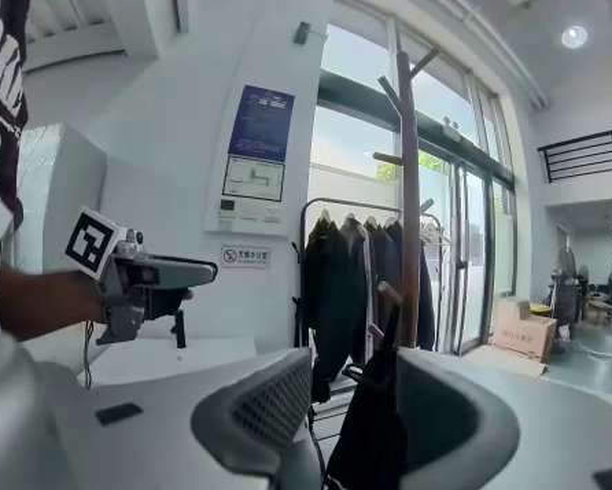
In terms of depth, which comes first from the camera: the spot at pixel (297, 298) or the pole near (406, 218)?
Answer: Should be the pole near (406, 218).
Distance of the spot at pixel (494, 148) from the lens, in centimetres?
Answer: It's about 234.6 cm away.
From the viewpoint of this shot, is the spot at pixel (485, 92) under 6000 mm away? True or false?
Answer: true
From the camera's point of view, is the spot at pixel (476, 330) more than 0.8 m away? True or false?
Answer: true
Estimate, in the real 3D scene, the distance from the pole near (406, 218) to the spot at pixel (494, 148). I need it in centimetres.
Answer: About 383.6 cm.
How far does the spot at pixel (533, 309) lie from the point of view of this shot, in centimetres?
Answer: About 170.1 cm.
